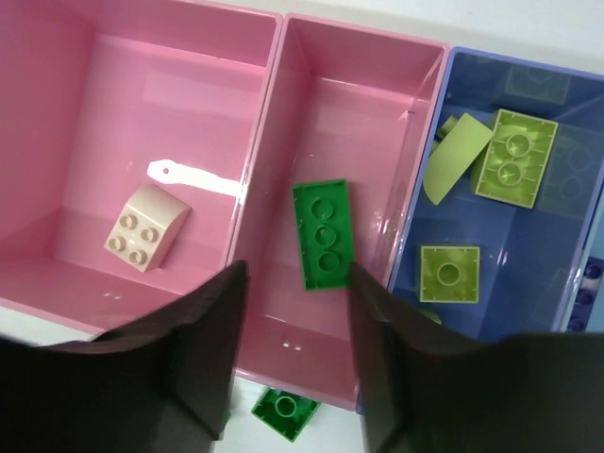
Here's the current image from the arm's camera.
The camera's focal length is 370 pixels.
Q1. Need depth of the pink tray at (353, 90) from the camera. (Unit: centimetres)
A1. 22.8cm

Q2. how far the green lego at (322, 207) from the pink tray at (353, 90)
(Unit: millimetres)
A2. 79mm

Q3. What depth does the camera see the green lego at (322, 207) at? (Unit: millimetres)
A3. 206mm

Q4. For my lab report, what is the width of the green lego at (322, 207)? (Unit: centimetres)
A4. 2.9cm

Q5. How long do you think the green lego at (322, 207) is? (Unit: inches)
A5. 2.3in

